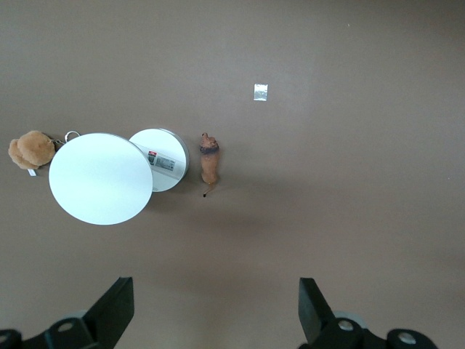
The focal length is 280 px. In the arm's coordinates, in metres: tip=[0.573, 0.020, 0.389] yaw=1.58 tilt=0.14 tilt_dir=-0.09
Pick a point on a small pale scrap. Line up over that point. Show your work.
Small pale scrap: at (260, 90)
Going straight down, the gripper lands at: (231, 164)
Gap right in the image ≈ 0.056 m
Gap up in the image ≈ 0.137 m
Image right, in the arm's axes = (cos(yaw), sin(yaw)) = (cos(1.58), sin(1.58)) = (-0.009, 1.000)
Image up, in the arm's axes = (-sin(yaw), cos(yaw)) = (-1.000, -0.009)
Move = gap right * image right + gap up * image up = 0.056 * (-0.009, 1.000) + 0.137 * (-1.000, -0.009) = (-0.138, 0.055) m
Target = tip + move = (0.573, 0.020) + (-0.138, 0.055) = (0.435, 0.075) m
Distance to move = sqrt((-0.138)^2 + 0.055^2) = 0.149 m
Lined up before the move (within 0.02 m)? 0.149 >= 0.02, so no
